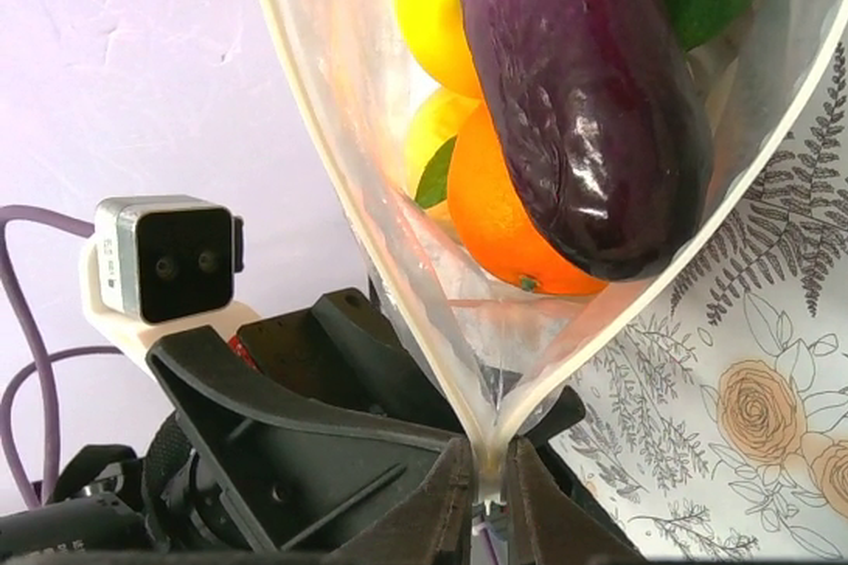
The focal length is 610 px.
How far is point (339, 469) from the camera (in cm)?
18.3
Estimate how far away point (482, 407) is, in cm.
14.6
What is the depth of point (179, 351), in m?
0.191
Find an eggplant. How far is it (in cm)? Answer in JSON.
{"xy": [592, 100], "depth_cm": 12.4}
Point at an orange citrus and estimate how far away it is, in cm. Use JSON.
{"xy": [499, 235], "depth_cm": 18.9}
